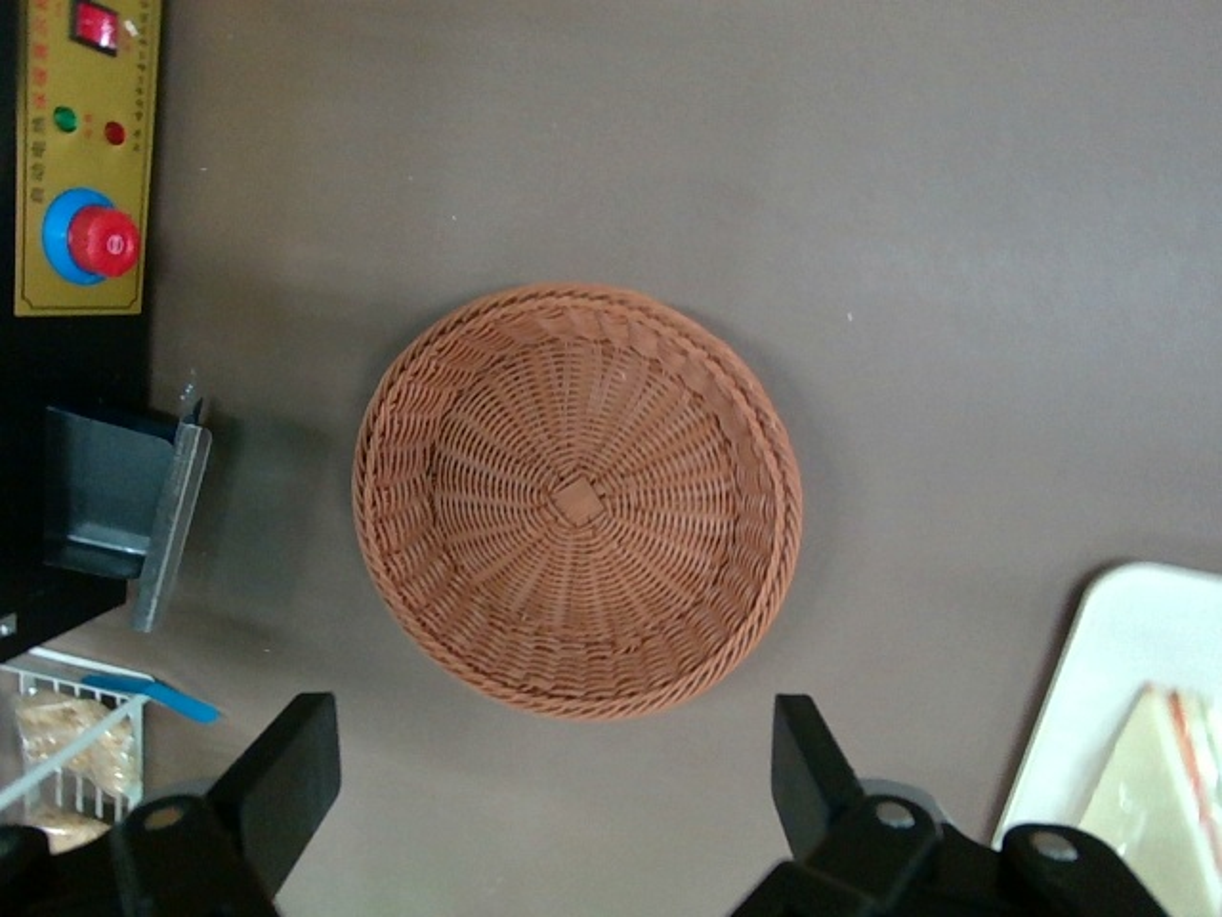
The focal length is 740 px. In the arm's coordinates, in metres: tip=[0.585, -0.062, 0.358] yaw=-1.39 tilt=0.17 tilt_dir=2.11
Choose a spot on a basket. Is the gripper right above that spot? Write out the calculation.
Basket: pixel (579, 491)
Going straight down, the gripper lands at: (675, 433)
Offset right in the picture ~ -0.066 m
Offset up in the picture ~ -0.044 m
Picture right, in the arm's axes = (cos(yaw), sin(yaw)) = (cos(-1.39), sin(-1.39)) = (0.180, -0.984)
Picture up, in the arm's axes = (-sin(yaw), cos(yaw)) = (0.984, 0.180)
Move = offset right * picture right + offset up * picture up = -0.066 * (0.180, -0.984) + (-0.044) * (0.984, 0.180) = (-0.055, 0.057) m
New position = tip + move = (0.585, -0.062) + (-0.055, 0.057) = (0.530, -0.005) m
Length of the move = sqrt((-0.055)**2 + 0.057**2) = 0.079 m
Lined up (within 0.02 m)? 0.079 >= 0.02, so no
